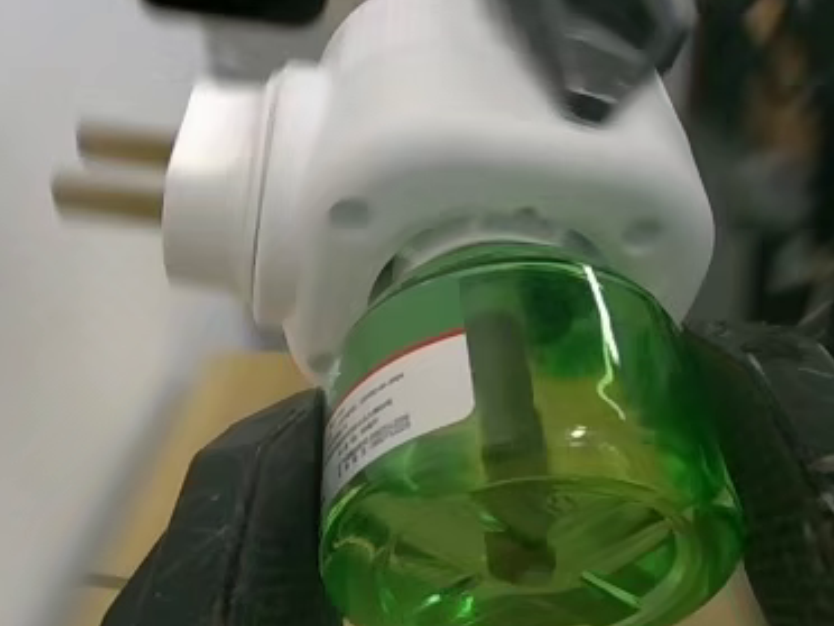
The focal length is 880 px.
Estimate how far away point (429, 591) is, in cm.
8.9
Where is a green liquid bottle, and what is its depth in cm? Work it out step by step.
Pixel: (532, 505)
Opposite edges: (325, 515), (700, 398)
Size in pixels = √((700 − 325)² + (515 − 398)²) = 393 px
True size ≈ 3.8 cm
Depth = focal length × true size / size in pixels = 880 × 3.8 / 393 = 8.5 cm
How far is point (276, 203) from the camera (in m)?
0.104
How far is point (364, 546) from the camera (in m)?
0.082
